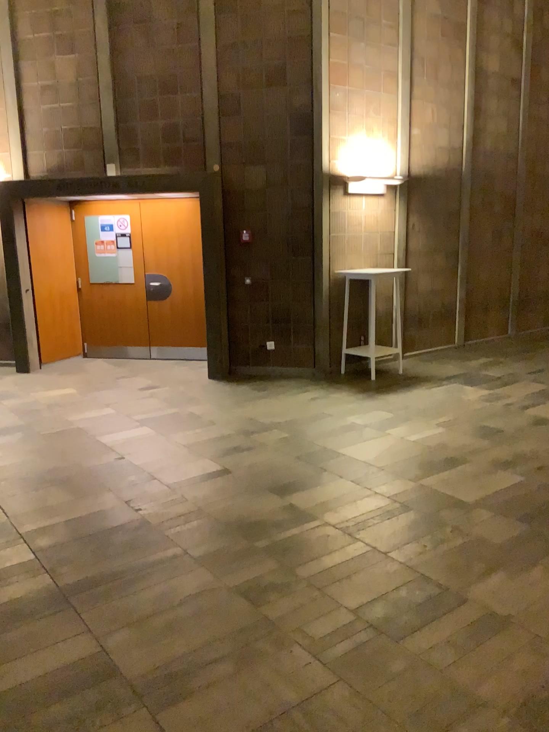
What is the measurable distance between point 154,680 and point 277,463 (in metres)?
2.18

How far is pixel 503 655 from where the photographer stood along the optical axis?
2242 millimetres

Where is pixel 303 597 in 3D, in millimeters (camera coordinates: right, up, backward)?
(129, -1034, -2625)

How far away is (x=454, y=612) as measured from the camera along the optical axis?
8.19 ft

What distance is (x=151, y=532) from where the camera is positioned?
10.6 ft

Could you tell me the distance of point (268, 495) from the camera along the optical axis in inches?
147

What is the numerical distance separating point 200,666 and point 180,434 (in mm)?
2743

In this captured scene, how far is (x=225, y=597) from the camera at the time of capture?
8.64ft

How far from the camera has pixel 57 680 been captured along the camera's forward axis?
2158mm

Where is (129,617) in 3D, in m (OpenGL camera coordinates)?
(-0.60, -1.07, -2.50)

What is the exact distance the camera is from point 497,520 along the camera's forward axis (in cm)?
330

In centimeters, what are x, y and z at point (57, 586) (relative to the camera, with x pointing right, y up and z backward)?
(-97, -103, -274)

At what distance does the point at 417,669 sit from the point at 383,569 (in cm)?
67

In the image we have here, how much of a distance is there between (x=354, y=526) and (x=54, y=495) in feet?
6.03

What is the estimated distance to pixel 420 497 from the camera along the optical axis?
11.8ft

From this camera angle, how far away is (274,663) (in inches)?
87.8
